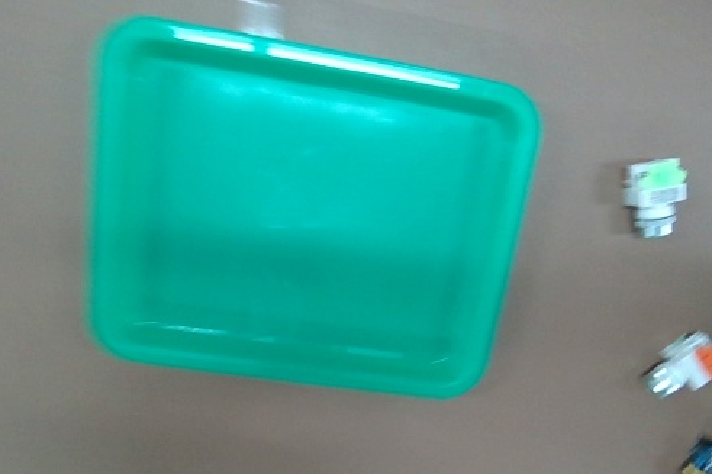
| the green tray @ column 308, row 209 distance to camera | 47.1 centimeters |
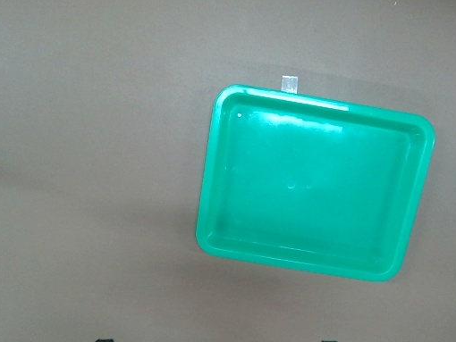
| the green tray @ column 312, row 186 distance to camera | 55.8 centimeters |
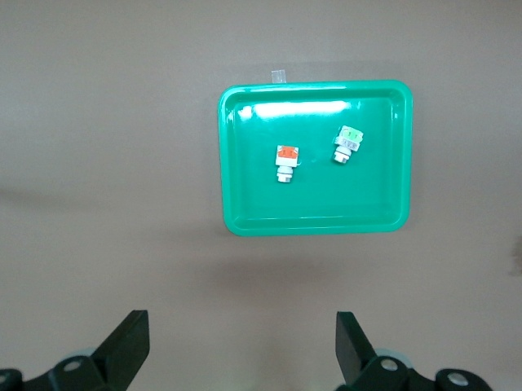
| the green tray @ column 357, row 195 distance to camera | 59.0 centimeters |
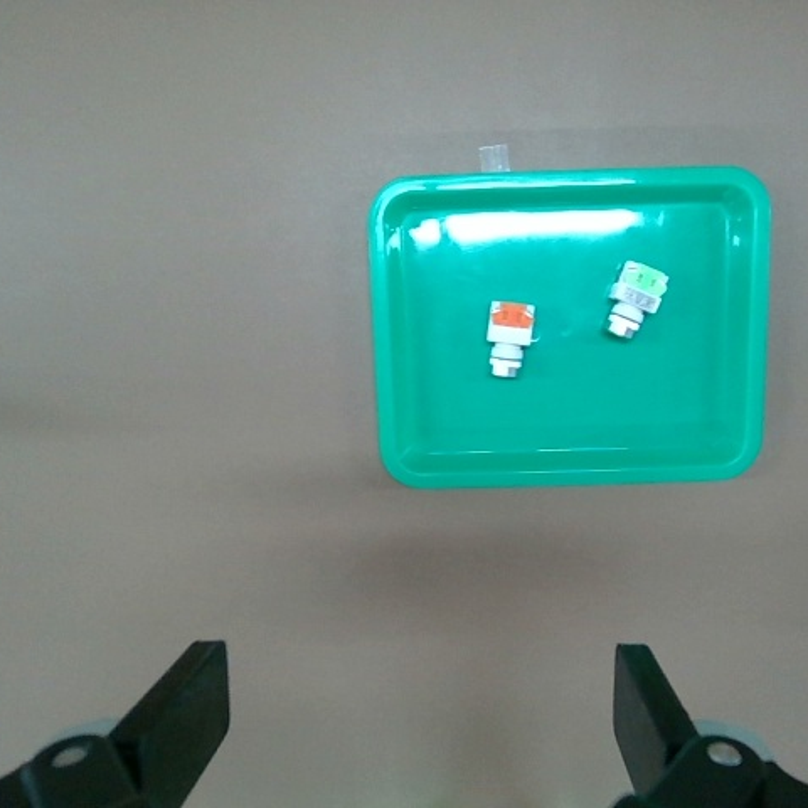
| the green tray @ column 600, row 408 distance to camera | 59.1 centimeters |
